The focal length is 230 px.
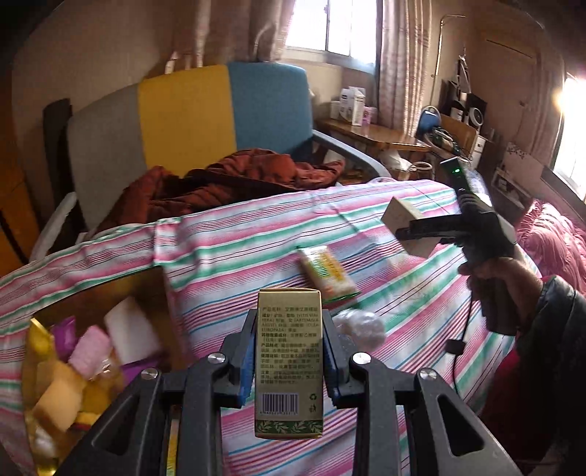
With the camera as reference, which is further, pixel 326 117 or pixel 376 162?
pixel 326 117

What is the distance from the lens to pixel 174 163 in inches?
31.11

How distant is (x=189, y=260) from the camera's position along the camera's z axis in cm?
33.4

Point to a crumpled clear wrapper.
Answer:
(361, 328)

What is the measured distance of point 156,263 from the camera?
0.320 m

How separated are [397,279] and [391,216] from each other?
0.104 meters

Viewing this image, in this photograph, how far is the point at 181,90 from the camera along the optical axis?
649 millimetres

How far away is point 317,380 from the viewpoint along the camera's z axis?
0.276 ft

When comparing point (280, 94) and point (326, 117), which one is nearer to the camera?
point (280, 94)

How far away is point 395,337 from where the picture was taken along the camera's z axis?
0.253m

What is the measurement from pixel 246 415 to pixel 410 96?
70.61 inches

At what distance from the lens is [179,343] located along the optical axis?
7.22 inches

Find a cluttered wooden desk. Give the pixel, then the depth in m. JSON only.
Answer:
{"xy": [374, 136], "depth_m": 0.984}

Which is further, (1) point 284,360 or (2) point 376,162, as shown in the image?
(2) point 376,162

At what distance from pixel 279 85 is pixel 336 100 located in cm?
60.3

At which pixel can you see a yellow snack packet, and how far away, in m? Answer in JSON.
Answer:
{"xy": [326, 271], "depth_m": 0.308}

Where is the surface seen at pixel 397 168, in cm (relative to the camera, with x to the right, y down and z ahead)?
(58.8, -46.5, 104.2)

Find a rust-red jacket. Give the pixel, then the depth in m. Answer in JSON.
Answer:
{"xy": [234, 179], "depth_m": 0.531}

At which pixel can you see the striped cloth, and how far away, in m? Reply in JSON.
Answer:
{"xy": [238, 256], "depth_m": 0.346}

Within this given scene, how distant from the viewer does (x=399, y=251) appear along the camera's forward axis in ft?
1.239

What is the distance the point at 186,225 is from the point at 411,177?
1.264 m

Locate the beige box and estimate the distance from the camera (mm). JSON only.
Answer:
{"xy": [422, 246], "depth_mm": 294}

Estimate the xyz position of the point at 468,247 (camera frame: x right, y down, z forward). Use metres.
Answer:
(0.210, -0.009, 0.200)
